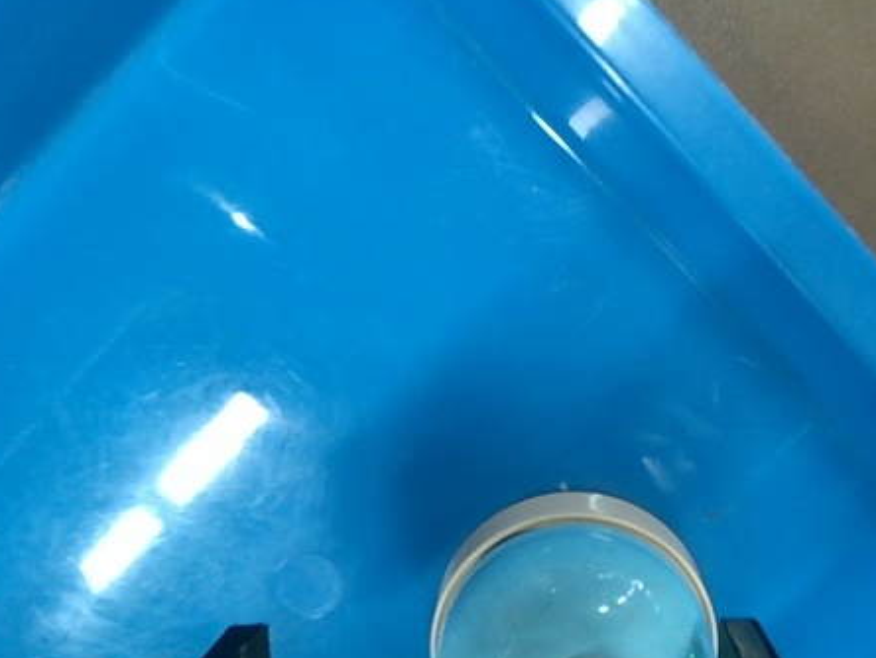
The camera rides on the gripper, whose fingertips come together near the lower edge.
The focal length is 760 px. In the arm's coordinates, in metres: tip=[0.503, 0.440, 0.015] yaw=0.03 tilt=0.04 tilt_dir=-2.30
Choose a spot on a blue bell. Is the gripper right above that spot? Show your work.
Blue bell: at (575, 647)
Where the gripper would land: (494, 635)
Offset right in the image: about 0.017 m
Offset up in the image: about 0.006 m
Image right, in the arm's axes = (cos(yaw), sin(yaw)) = (cos(0.03), sin(0.03)) = (1.000, 0.030)
Image up, in the arm's axes = (-sin(yaw), cos(yaw)) = (-0.030, 1.000)
Move = offset right * image right + offset up * image up = 0.017 * (1.000, 0.030) + 0.006 * (-0.030, 1.000) = (0.017, 0.007) m
Goal = tip + move = (0.503, 0.440) + (0.017, 0.007) = (0.520, 0.447) m
Length of the move = sqrt(0.017^2 + 0.007^2) = 0.018 m
Lined up (within 0.02 m)? 0.018 < 0.02, so yes
